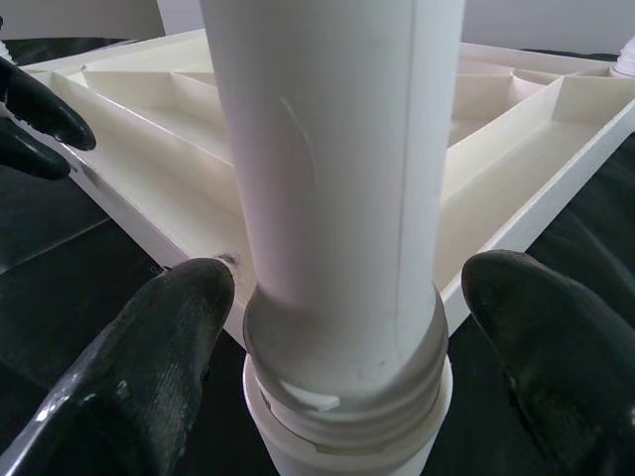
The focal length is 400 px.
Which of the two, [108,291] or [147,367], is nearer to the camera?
[147,367]

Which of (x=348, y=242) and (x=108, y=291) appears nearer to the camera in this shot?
(x=348, y=242)

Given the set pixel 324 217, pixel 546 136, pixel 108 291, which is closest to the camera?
pixel 324 217

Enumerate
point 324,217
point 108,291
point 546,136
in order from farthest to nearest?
point 546,136, point 108,291, point 324,217

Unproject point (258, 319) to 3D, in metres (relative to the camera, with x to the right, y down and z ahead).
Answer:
(-0.011, 0.018, 0.082)

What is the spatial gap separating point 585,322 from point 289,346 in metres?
0.051

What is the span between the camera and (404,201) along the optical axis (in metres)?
0.063

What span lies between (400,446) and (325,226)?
0.167ft

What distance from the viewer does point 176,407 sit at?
0.066 m

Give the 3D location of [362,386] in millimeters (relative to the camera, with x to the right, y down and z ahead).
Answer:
(9, 29, 75)

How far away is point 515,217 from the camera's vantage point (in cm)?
16.2

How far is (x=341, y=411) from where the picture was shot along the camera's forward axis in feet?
0.249

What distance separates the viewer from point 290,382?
0.256 ft

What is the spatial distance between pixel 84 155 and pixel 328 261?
0.283 meters

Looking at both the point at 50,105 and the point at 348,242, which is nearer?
the point at 348,242

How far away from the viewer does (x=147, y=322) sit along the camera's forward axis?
0.219 feet

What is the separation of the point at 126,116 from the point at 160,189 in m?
0.079

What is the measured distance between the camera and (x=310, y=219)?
0.201ft

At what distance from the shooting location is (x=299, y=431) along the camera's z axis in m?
0.080

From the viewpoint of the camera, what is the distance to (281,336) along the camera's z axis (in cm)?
7.8

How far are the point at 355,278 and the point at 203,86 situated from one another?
13.37 inches

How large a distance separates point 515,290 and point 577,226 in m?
0.170

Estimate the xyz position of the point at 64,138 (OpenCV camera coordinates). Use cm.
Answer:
(-16.5, -6.0, 26.9)
